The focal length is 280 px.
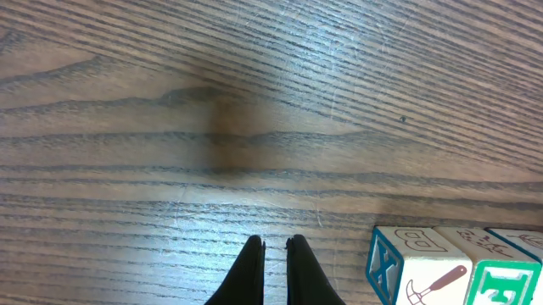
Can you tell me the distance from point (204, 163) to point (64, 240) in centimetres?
7.6

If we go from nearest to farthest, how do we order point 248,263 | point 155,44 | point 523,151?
point 248,263
point 155,44
point 523,151

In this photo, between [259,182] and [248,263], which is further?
[259,182]

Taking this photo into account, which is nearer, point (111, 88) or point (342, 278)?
point (111, 88)

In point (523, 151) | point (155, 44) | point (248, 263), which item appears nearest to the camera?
point (248, 263)

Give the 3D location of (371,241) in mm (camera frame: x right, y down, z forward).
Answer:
(50, 45, 140)

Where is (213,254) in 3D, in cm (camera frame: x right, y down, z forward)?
(-2.9, 5.0, 13.5)

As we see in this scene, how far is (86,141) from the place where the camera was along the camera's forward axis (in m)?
0.119

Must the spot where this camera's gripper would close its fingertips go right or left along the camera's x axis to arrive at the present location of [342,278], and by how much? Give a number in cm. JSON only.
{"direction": "right", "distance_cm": 3.7}

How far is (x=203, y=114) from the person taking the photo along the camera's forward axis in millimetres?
121

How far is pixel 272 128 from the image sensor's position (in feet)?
0.409

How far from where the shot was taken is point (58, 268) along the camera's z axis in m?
0.130

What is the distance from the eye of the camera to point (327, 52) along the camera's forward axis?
0.393ft

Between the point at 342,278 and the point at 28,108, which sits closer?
the point at 28,108

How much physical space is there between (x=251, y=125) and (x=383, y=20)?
0.241 feet

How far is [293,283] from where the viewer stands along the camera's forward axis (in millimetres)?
71

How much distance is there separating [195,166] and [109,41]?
6.2 centimetres

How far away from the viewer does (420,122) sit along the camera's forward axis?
129 millimetres

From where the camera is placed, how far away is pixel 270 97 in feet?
0.399

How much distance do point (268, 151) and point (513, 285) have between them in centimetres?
11.9

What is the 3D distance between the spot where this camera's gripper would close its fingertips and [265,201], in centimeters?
3.8

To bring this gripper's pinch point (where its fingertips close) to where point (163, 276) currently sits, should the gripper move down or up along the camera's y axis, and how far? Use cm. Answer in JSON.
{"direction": "down", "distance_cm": 2.7}

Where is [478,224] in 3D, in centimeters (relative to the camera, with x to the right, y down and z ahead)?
(10.8, 3.8, 14.3)

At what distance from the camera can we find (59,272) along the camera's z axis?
131 mm

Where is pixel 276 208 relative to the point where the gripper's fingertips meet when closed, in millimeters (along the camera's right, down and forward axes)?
(3, -7, 37)

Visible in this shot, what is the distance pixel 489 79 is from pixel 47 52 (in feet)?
0.638
